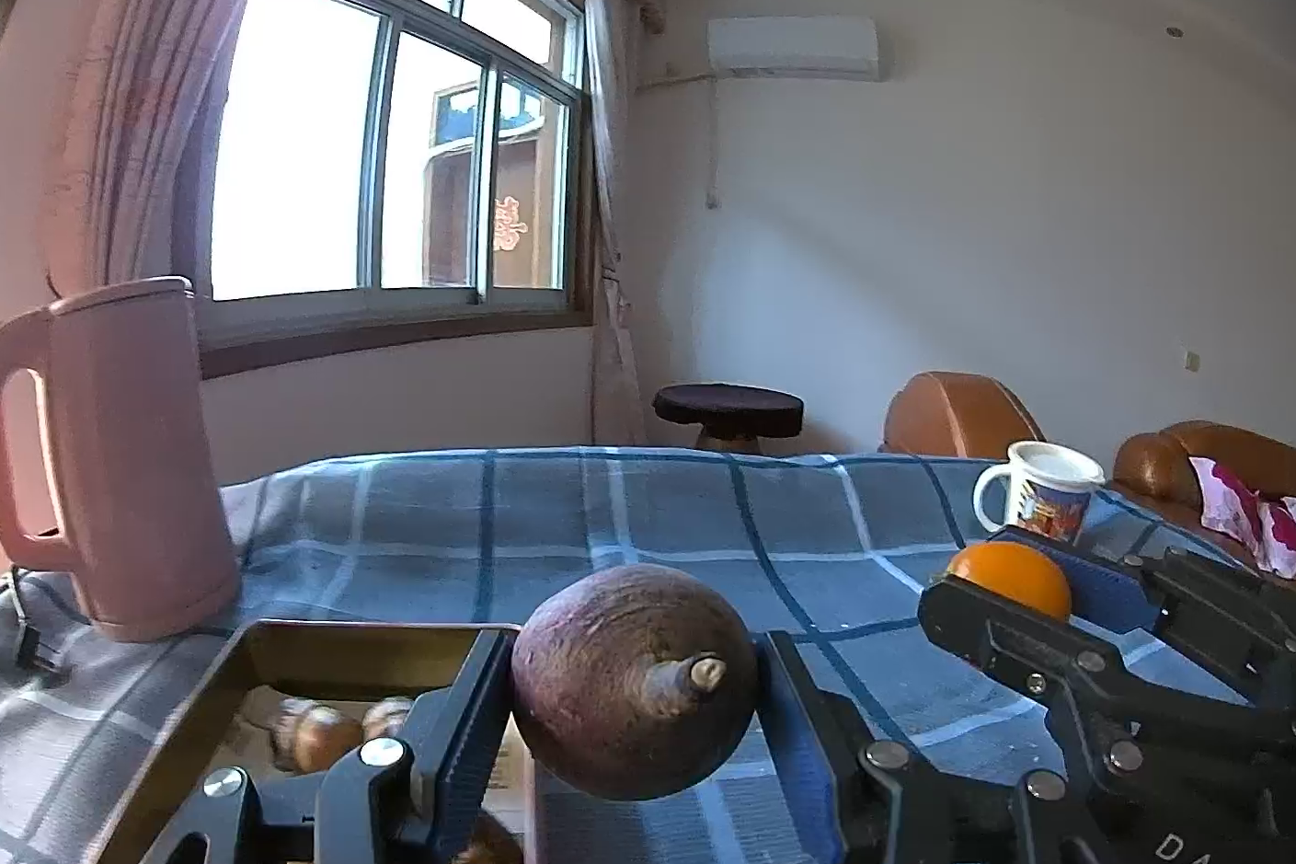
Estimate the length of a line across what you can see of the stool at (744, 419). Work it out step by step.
Real size ≈ 58.5 cm
Opposite edges: (655, 413), (802, 423)
Size in pixels = √((802 - 655)² + (423 - 413)²) = 147 px
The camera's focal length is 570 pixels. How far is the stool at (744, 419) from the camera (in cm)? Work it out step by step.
Distance from the camera = focal length · real size / size in pixels = 570 · 58.5 / 147 = 226.8 cm
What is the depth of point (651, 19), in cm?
207.6
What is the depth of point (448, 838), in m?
0.07
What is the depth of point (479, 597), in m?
0.36
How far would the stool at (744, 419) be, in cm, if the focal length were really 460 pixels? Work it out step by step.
Distance from the camera = focal length · real size / size in pixels = 460 · 58.5 / 147 = 183.1 cm
